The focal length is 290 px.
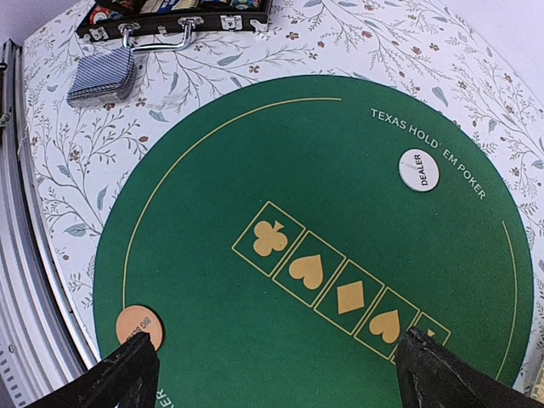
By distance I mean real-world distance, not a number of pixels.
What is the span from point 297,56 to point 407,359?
1.097 feet

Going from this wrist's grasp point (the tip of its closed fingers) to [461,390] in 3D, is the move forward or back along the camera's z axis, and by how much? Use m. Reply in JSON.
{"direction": "back", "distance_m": 0.040}

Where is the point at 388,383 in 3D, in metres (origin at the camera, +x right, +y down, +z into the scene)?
(0.105, 0.166, 0.215)

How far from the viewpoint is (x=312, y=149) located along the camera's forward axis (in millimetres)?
282

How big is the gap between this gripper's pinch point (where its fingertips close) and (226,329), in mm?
156

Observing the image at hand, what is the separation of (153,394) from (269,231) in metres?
0.182

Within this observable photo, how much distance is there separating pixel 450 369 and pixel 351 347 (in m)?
0.186

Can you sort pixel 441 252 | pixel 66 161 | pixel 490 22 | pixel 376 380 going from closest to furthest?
pixel 376 380 < pixel 441 252 < pixel 66 161 < pixel 490 22

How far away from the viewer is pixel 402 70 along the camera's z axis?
1.052 feet

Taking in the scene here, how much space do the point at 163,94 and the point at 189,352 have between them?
277 millimetres

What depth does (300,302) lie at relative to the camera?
239mm

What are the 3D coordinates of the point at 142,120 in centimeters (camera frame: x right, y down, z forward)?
(-14.9, -9.3, 29.7)

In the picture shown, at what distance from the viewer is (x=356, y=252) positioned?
0.827 feet

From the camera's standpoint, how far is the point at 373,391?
213 millimetres

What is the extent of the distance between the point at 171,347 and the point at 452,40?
552 mm

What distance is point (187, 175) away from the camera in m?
0.275

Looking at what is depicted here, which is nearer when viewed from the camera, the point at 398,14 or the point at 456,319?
the point at 456,319

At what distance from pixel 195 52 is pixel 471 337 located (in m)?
0.459

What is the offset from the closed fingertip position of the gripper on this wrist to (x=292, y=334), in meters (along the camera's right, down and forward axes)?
(0.015, 0.061, 0.138)

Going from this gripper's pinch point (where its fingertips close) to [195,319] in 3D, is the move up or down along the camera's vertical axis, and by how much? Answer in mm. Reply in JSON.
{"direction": "down", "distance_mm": 51}

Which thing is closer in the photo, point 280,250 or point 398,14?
point 280,250

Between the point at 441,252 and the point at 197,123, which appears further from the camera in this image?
the point at 197,123

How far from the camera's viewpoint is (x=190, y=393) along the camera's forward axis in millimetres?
214

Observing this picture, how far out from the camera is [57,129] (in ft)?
0.978

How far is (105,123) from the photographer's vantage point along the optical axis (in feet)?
0.977

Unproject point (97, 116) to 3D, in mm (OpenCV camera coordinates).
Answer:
(-217, -105, 301)

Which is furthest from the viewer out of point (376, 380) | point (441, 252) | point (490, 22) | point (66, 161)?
point (490, 22)
